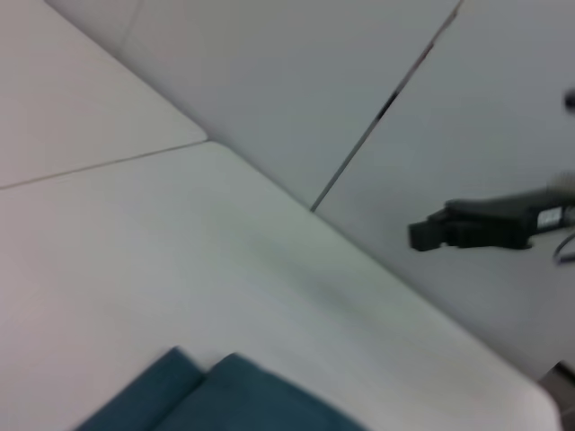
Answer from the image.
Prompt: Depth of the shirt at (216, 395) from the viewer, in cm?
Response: Maybe 39.8 cm.

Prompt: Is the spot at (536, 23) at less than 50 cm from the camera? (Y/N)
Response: N

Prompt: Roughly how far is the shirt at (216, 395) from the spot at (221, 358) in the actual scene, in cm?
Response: They're about 4.2 cm apart.

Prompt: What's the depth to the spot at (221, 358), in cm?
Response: Roughly 43.7 cm from the viewpoint.

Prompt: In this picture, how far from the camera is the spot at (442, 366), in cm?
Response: Looks like 61.0 cm.

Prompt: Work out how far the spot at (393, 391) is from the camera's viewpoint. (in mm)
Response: Close to 522 mm.

